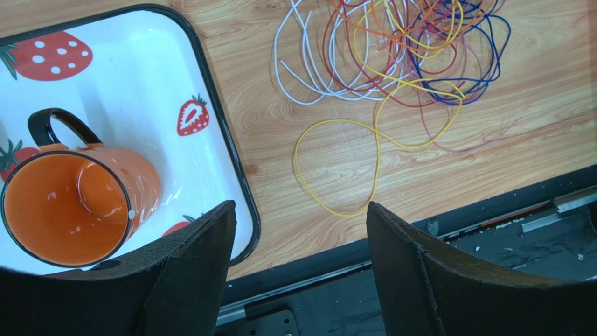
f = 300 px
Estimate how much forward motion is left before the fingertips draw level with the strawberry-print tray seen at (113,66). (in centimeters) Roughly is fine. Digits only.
18
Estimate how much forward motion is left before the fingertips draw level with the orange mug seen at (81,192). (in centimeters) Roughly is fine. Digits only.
9
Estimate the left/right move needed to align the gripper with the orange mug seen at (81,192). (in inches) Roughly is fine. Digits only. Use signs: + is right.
-8
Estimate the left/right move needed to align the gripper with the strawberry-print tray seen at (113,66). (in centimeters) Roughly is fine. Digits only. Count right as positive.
-18
